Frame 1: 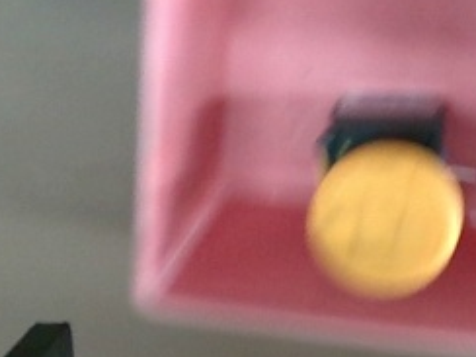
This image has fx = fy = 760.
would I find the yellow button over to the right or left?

right

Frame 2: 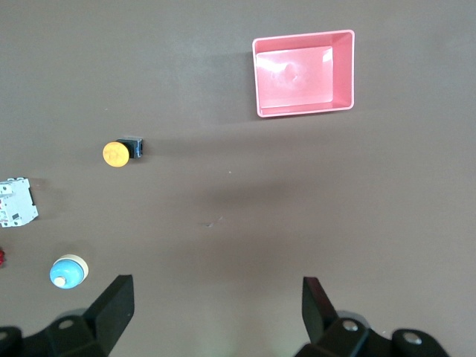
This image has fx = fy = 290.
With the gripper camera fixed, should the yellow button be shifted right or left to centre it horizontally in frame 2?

right

